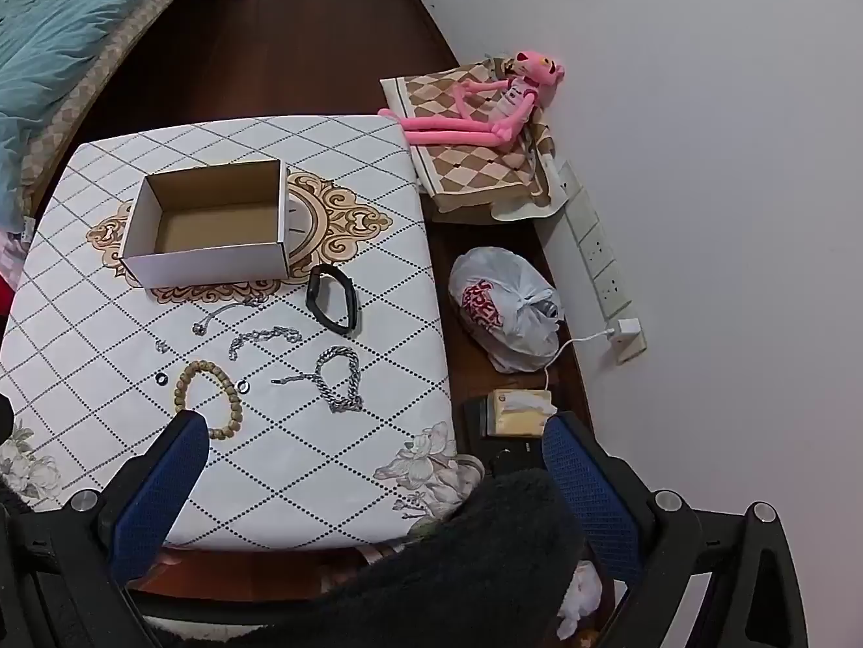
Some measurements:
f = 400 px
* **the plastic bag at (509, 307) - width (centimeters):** 19
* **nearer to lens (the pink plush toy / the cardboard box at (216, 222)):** cardboard box
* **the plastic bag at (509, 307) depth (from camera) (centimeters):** 74
